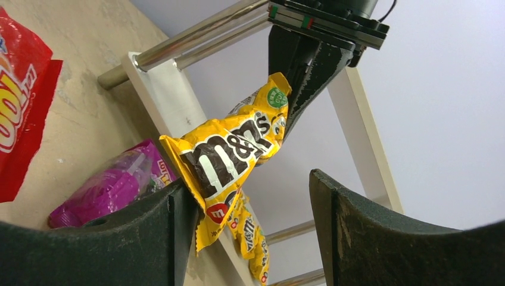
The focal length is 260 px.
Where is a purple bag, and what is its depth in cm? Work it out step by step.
Location: (137, 174)
Edges: (48, 221), (162, 159)
Span in pixels = √((162 - 48)² + (221 - 159)²) = 130 px
Actual span ≈ 15.1 cm
Depth = focal length · actual span / span in pixels = 260 · 15.1 / 130 = 30.2 cm
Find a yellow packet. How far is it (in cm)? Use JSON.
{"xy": [216, 153], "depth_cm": 12.5}
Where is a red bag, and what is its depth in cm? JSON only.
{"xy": [28, 70], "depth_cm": 18.6}
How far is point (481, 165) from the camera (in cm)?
67.0
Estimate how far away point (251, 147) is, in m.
0.145
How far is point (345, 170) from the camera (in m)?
0.705
